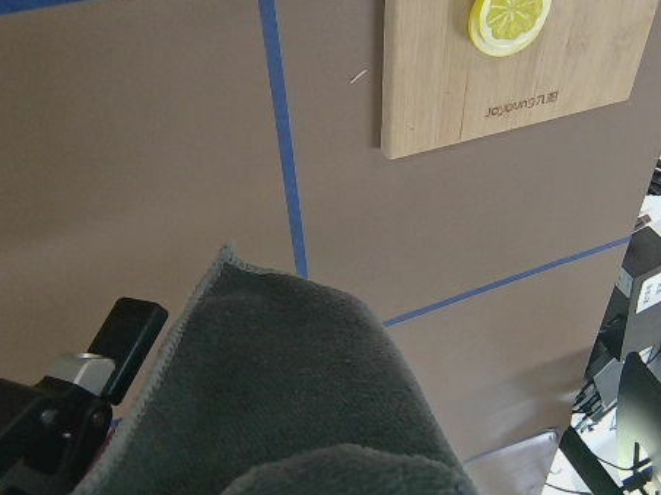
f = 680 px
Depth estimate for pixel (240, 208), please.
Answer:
527 mm
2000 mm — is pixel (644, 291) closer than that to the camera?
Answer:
yes
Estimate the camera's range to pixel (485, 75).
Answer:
509 mm
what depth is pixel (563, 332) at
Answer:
863 mm
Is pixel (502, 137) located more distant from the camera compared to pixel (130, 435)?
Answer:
yes
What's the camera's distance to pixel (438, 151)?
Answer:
567 mm
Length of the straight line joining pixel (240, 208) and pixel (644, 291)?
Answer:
691 mm
